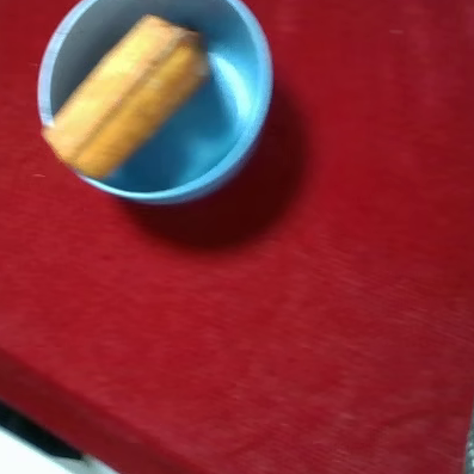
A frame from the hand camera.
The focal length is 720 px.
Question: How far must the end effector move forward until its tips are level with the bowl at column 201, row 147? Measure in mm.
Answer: 299 millimeters.

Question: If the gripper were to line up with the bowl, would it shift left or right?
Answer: Right.

